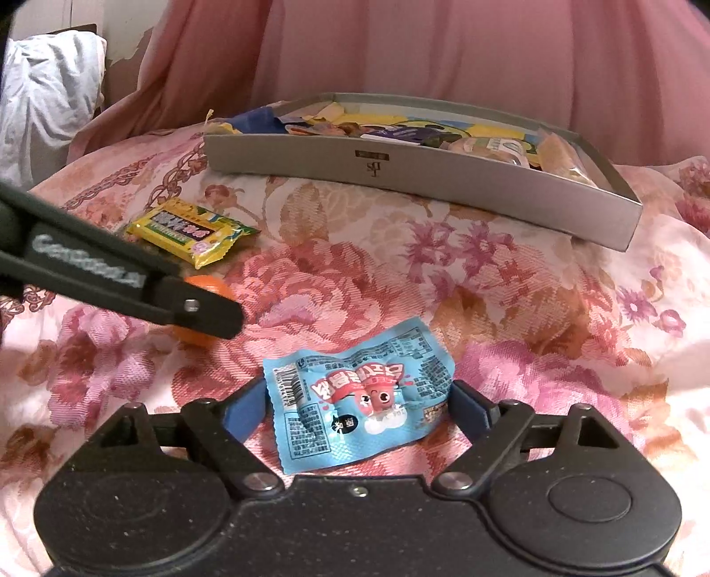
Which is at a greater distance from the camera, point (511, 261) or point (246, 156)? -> point (246, 156)
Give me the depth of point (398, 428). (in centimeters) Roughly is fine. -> 13
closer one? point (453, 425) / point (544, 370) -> point (453, 425)
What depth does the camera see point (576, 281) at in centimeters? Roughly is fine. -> 17
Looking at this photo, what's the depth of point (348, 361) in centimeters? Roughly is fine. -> 15
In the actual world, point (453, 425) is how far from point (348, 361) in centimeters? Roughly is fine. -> 6
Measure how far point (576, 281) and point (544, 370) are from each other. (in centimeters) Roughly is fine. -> 6
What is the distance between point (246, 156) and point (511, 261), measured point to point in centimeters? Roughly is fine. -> 22
